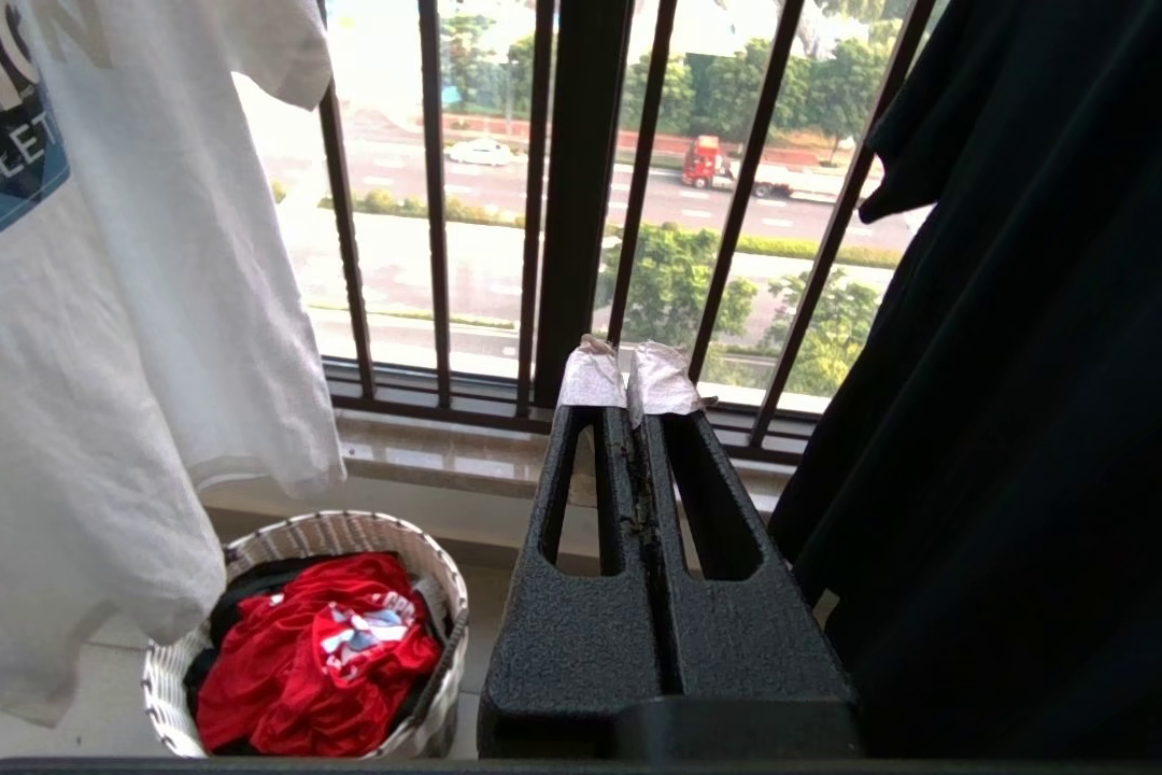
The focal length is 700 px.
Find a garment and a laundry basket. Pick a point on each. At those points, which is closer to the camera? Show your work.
Garment: pixel (329, 654), depth ≈ 78.3 cm
Laundry basket: pixel (329, 534), depth ≈ 93.0 cm
Compare the depths: 78.3 < 93.0
Answer: garment
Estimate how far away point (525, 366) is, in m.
1.14
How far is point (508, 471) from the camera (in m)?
1.16
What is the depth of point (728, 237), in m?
0.89
